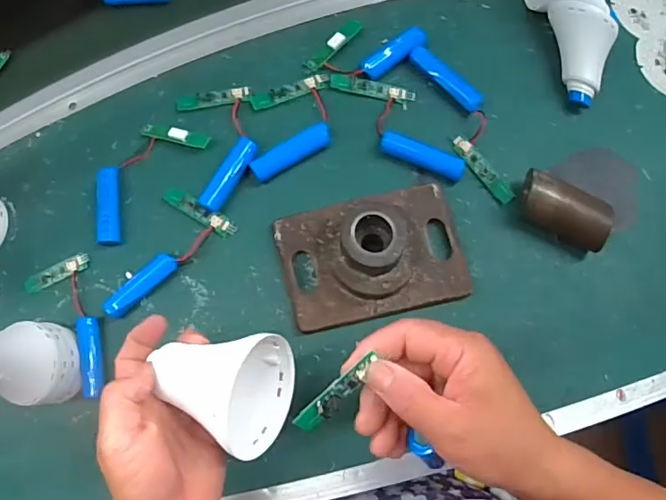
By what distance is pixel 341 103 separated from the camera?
44.4 centimetres

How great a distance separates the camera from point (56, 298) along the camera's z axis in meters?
0.418

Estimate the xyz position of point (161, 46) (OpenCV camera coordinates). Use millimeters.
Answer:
(-141, -195, 473)

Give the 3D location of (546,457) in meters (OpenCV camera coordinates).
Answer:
(0.116, 0.093, 0.253)

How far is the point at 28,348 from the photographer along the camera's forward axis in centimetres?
33.9

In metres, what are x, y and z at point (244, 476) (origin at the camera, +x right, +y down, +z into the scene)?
(-0.061, 0.165, 0.378)

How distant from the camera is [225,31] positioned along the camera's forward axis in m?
0.471

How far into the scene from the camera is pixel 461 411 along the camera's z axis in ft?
0.840

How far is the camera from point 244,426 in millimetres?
286

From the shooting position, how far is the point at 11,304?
419 mm

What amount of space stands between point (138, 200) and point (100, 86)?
0.127 meters

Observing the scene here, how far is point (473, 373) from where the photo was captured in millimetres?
260

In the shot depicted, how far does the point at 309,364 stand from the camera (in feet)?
1.297

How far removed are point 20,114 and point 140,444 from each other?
1.210 feet
